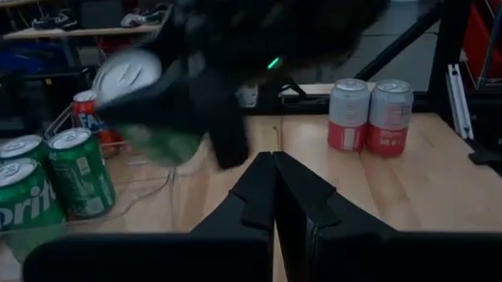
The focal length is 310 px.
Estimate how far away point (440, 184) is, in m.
0.473
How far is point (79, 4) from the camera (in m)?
2.777
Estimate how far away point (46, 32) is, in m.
2.780
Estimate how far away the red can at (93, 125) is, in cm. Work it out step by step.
Actual size ≈ 13.3 cm
Edges: (79, 93), (108, 156)
Apparent size = √((108 - 79)² + (156 - 93)²) = 69 px
Depth = focal length × actual size / apparent size = 310 × 13.3 / 69 = 59.8 cm
